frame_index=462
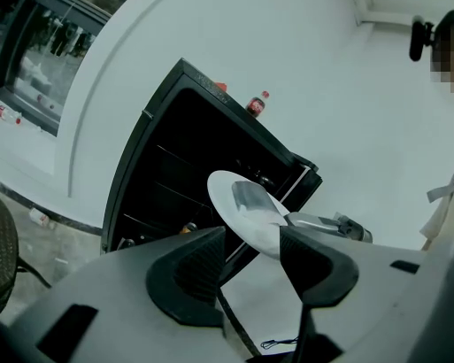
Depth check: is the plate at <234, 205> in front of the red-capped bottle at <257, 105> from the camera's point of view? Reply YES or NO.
YES.
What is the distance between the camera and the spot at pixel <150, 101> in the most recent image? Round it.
18 cm.
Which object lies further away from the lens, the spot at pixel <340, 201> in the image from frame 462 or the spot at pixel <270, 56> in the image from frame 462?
The spot at pixel <340, 201> in the image from frame 462.
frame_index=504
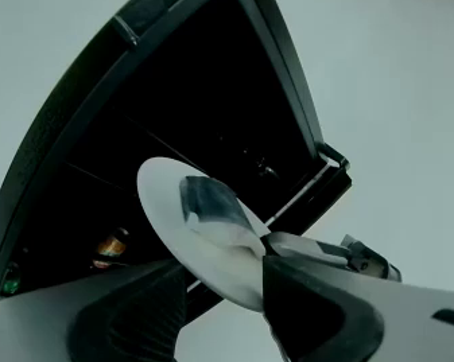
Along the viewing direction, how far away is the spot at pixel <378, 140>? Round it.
55 cm.
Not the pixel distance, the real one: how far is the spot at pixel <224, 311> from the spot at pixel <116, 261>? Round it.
46 cm.
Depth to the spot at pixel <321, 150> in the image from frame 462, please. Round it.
57 cm.
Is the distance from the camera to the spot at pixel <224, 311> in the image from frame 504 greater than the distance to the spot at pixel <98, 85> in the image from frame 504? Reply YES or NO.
YES.
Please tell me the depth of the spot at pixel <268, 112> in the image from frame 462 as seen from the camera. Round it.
51 cm.
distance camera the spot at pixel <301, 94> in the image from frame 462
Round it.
51 cm.
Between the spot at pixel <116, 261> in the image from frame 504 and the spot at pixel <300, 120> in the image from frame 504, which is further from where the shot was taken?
The spot at pixel <116, 261> in the image from frame 504.
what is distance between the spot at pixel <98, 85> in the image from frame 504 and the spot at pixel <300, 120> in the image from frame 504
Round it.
21 cm.
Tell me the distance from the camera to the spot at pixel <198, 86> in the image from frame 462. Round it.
18 cm.
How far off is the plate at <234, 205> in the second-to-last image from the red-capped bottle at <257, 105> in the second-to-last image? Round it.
41 cm.
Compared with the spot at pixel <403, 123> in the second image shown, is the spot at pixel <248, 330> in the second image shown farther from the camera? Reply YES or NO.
YES.
